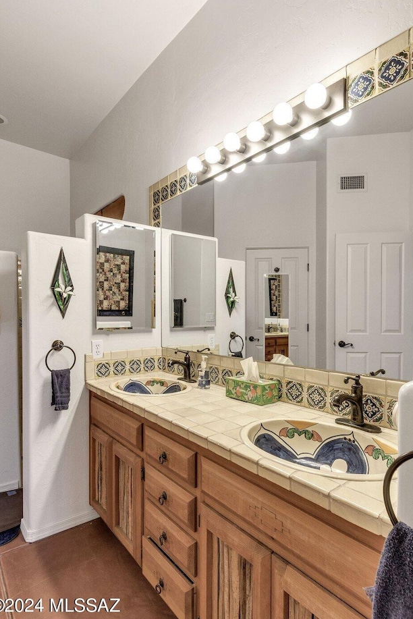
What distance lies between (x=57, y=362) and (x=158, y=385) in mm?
602

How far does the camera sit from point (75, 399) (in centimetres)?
212

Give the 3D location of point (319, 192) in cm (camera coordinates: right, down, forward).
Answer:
(46, -48, 145)

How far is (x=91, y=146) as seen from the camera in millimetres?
3375

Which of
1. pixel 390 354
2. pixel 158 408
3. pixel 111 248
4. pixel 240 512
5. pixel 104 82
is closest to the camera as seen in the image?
pixel 240 512

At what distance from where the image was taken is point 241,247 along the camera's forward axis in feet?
5.98

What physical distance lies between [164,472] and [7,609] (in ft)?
3.20

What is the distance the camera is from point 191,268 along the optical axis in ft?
7.40

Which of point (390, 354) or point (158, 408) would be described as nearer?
point (390, 354)

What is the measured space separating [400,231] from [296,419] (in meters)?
0.75

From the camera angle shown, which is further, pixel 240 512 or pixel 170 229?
pixel 170 229

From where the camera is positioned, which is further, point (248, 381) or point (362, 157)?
point (248, 381)

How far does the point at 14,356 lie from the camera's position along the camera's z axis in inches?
102

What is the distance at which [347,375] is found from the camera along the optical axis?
1361 mm

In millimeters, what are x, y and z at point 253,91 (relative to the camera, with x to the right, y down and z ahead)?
(231, -1071, 1743)

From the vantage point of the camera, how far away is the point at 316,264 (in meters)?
1.48

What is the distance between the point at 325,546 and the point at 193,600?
69cm

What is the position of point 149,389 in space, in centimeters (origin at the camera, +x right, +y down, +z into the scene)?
(-35, 49, 215)

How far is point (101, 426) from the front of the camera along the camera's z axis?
79.1 inches

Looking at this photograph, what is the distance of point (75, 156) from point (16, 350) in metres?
2.21

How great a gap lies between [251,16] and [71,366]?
6.76 feet

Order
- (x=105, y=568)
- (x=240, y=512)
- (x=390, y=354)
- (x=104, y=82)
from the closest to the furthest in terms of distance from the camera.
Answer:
(x=240, y=512)
(x=390, y=354)
(x=105, y=568)
(x=104, y=82)

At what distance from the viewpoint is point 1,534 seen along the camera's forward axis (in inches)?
80.3
